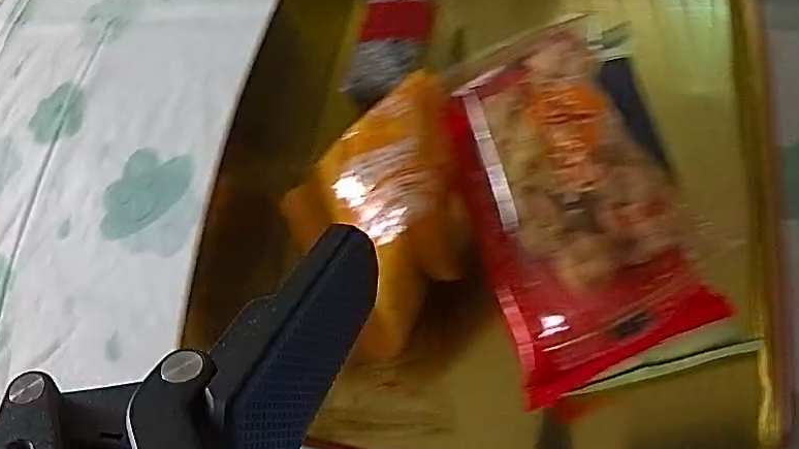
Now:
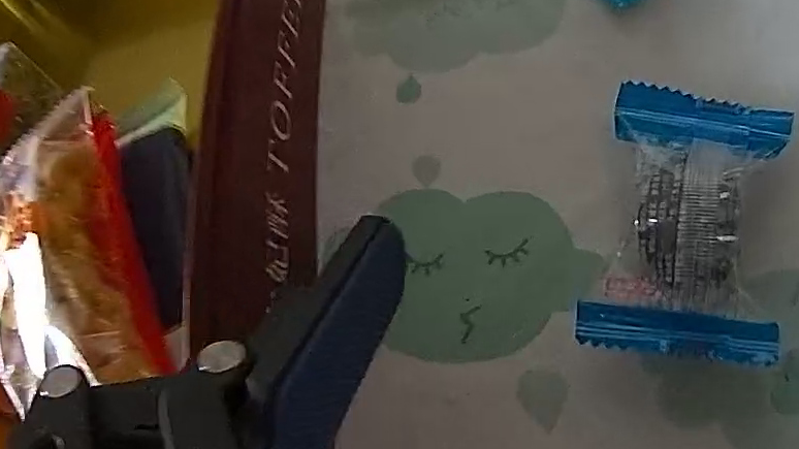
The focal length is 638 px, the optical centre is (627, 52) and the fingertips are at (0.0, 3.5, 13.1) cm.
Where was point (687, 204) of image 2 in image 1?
out of view
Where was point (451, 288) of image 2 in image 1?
out of view
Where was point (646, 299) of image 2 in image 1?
out of view
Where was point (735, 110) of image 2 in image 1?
out of view
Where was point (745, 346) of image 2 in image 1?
out of view
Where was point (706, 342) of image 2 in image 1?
out of view
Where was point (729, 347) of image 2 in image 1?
out of view
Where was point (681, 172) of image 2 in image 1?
out of view
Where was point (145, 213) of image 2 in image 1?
[628, 119]
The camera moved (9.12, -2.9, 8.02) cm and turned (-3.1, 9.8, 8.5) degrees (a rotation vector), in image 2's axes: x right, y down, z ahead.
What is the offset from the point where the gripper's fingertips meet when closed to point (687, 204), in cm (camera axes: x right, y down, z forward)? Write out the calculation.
Match in image 1: out of view, so can't triangulate
Depth by eye ≈ 13.1 cm
Right of the camera = (x - centre x) * depth / focal length = (687 - 627) * 13.1 / 638 = 1.2 cm
Down from the camera = (y - centre y) * depth / focal length = (204 - 52) * 13.1 / 638 = 3.1 cm
From the fingertips = (right, down, depth) - fingertips = (1.2, 3.1, 13.1) - (0.0, 3.5, 13.1) = (1.2, -0.4, 0.0) cm
Between the fingers? yes
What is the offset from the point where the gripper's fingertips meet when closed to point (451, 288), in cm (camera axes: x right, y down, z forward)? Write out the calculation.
Match in image 1: out of view, so can't triangulate
Depth by eye ≈ 13.9 cm
Right of the camera ≈ -4.2 cm
Down from the camera ≈ 5.6 cm
From the fingertips = (right, down, depth) - fingertips = (-4.2, 5.6, 13.9) - (0.0, 3.5, 13.1) = (-4.2, 2.1, 0.8) cm
Between the fingers? no
